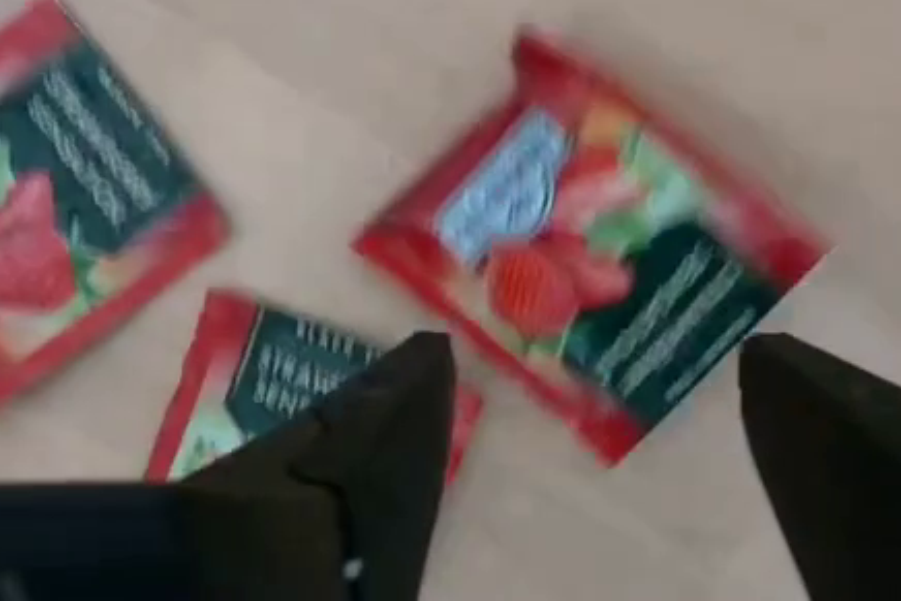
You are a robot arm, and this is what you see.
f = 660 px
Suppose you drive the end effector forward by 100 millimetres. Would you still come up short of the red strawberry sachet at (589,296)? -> Nope
